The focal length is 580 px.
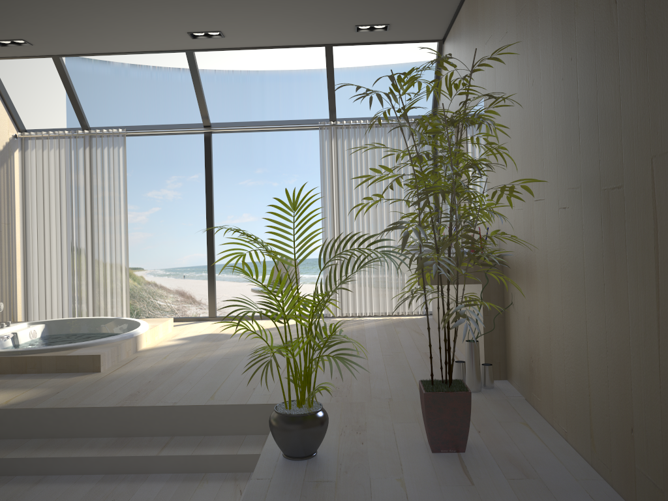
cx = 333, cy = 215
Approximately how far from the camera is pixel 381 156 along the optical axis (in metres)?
6.10

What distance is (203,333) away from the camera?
554 cm

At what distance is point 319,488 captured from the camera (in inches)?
85.6

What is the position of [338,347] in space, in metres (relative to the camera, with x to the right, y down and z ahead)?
(0.03, 1.07, 4.70)

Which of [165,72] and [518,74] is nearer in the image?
[518,74]

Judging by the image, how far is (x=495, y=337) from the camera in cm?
359

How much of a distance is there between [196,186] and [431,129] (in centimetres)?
1451

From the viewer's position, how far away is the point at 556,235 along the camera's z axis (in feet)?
8.60

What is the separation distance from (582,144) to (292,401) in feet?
5.41

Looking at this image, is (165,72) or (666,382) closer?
(666,382)

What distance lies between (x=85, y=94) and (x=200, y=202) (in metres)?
4.06

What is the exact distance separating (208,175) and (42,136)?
1.82 m

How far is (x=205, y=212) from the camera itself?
53.2 ft

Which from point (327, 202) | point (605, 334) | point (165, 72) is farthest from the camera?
point (165, 72)

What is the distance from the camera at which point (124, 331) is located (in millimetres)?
5523

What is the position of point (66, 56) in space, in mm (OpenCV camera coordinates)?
(-2643, -1574, 5700)

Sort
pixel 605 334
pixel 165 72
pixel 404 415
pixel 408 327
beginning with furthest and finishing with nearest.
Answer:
pixel 165 72 > pixel 408 327 > pixel 404 415 > pixel 605 334

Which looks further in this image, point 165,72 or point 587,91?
point 165,72

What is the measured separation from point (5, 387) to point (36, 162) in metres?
3.19

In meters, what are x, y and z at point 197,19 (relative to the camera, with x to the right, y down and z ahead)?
(-1.14, -1.65, 4.84)

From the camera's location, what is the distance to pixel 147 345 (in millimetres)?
5001

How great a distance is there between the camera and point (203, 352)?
4653 mm

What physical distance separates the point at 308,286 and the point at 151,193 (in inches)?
199
